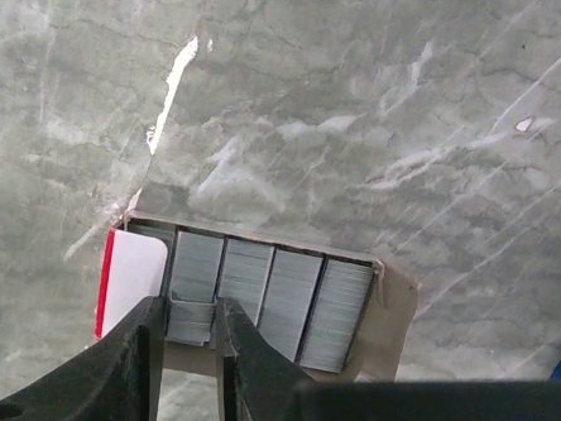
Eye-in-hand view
### What depth does the camera see the spot at (177,343) at?
A. 301 millimetres
B. 597 millimetres
C. 152 millimetres
C

### What depth does the camera see the counter at (449,94) at?
A. 99 millimetres
B. 142 millimetres
C. 69 millimetres
D. 203 millimetres
B

### What depth does the camera see the staples at (278,298) at?
A. 153 millimetres
B. 87 millimetres
A

### What depth does the camera see the spot at (38,152) at?
A. 229 millimetres
B. 85 millimetres
C. 140 millimetres
C

### What depth does the camera see the spot at (249,213) at?
A. 852 millimetres
B. 476 millimetres
C. 266 millimetres
D. 149 millimetres
D

### What depth does the camera see the spot at (239,100) at?
A. 46 millimetres
B. 139 millimetres
C. 96 millimetres
D. 66 millimetres
B

